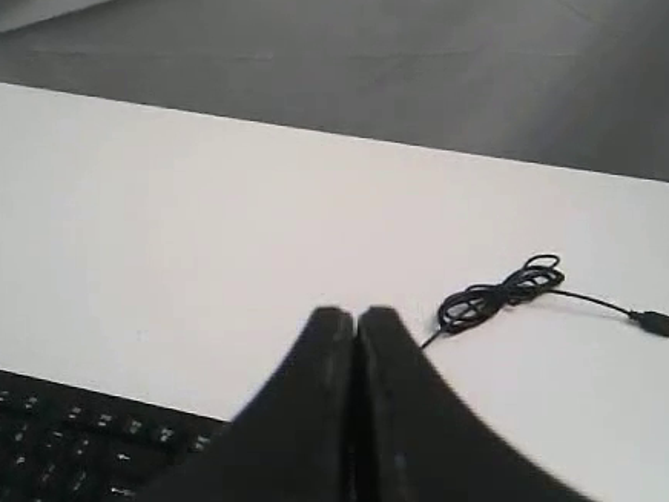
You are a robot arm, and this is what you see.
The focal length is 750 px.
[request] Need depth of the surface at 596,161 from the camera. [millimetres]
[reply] Roughly 1118 millimetres.
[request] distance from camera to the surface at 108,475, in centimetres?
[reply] 41.9 centimetres, roughly.
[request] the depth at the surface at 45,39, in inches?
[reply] The depth is 48.3 inches.
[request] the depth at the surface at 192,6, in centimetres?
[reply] Depth: 112.5 centimetres.
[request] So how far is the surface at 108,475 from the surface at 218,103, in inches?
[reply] Somewhere around 35.0 inches.
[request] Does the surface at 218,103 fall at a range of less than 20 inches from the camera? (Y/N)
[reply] N
